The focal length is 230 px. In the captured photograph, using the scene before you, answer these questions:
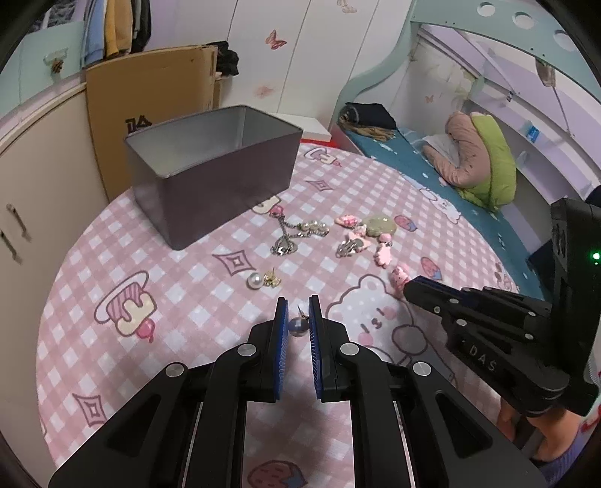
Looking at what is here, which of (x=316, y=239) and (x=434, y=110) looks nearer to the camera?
(x=316, y=239)

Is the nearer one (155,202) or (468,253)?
(155,202)

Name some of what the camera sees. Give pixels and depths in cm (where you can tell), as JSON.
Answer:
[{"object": "cream cupboard", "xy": [44, 179]}, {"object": "pink checked tablecloth", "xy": [179, 270], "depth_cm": 15.6}, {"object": "grey pearl earring", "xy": [298, 326], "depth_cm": 12.1}, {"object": "open grey tin box", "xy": [210, 184], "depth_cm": 15.0}]

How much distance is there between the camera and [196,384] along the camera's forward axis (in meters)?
0.07

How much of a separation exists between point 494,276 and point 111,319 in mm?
433

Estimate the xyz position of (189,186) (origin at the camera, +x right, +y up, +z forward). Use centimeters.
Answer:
(-6.9, 4.2, 13.5)

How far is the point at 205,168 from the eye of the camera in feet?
0.45

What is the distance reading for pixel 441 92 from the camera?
1266 millimetres

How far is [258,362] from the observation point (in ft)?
0.25

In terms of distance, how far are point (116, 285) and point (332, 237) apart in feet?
0.62

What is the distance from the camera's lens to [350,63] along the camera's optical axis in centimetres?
109.4

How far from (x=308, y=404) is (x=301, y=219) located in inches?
6.25

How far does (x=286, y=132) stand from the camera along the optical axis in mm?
211

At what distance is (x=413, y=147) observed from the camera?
1427 mm

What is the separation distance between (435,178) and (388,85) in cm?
75.4

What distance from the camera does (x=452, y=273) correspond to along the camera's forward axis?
223 millimetres

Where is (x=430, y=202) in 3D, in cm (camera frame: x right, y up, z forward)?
(20.9, 7.5, 31.5)

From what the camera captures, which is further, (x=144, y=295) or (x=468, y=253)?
(x=468, y=253)
